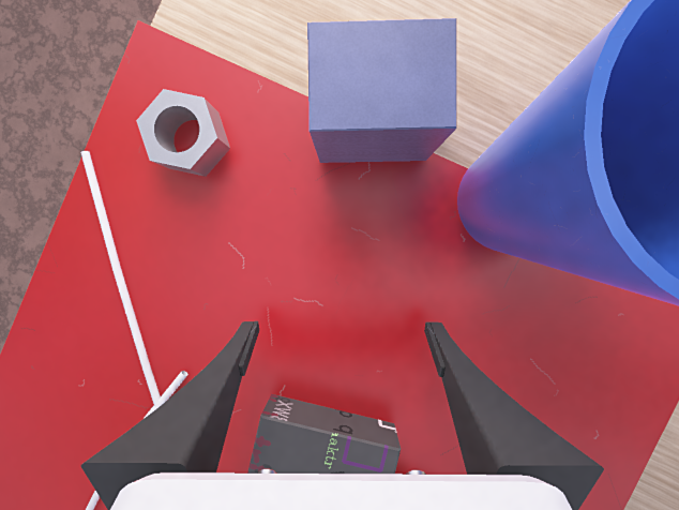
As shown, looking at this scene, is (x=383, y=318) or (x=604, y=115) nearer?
(x=604, y=115)

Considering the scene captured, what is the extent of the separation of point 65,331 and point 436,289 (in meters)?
0.189

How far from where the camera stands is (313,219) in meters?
0.165

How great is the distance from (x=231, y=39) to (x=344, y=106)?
90mm

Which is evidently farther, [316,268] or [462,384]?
[316,268]

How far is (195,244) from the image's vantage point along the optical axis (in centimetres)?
16.7

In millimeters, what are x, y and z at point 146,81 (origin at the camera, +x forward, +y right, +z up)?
(165, -96, 85)

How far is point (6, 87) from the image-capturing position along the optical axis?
1009 mm

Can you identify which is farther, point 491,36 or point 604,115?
point 491,36

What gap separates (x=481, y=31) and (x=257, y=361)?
0.642ft

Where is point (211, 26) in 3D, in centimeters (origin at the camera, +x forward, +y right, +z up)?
(16.4, -6.3, 11.2)

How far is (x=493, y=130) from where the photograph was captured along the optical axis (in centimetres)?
16.2

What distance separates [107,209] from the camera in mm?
167

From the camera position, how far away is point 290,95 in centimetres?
16.3

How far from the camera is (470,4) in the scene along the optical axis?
0.160 metres

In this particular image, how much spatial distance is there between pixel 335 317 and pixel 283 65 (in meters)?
0.127

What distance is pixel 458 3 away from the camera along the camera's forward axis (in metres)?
0.160
